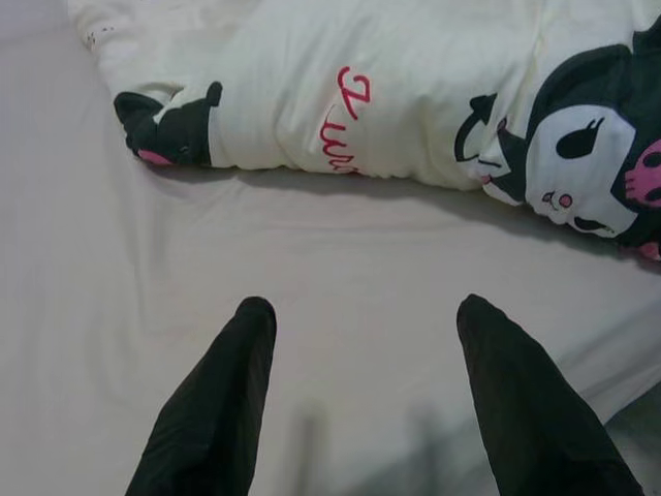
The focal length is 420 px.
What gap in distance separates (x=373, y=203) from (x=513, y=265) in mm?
116

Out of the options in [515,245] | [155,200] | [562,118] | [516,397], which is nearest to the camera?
[516,397]

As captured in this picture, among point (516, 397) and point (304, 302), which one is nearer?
point (516, 397)

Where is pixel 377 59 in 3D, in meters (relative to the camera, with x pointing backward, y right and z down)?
(-0.284, 0.029, -0.126)

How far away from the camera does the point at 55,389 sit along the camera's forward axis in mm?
278

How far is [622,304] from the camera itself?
0.28 m

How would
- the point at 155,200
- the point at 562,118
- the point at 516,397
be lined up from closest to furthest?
the point at 516,397 → the point at 562,118 → the point at 155,200

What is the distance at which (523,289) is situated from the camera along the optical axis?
11.11 inches

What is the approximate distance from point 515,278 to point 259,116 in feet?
0.73

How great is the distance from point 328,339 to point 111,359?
0.495ft

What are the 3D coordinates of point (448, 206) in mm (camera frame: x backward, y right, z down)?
(-330, 90, -32)

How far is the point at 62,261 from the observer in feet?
1.16

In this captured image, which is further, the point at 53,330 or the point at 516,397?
the point at 53,330

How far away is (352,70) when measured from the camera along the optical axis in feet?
0.96

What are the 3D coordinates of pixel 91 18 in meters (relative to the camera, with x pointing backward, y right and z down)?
(-0.588, -0.339, -0.319)

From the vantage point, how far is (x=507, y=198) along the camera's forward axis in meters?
0.29

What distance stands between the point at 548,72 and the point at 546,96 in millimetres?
14

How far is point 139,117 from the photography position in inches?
15.20

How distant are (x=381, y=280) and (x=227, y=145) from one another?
17.0 cm

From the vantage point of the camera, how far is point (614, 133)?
240 millimetres

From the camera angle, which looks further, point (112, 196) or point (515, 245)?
point (112, 196)

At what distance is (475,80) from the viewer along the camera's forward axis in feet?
0.85

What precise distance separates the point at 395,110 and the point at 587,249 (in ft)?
0.55
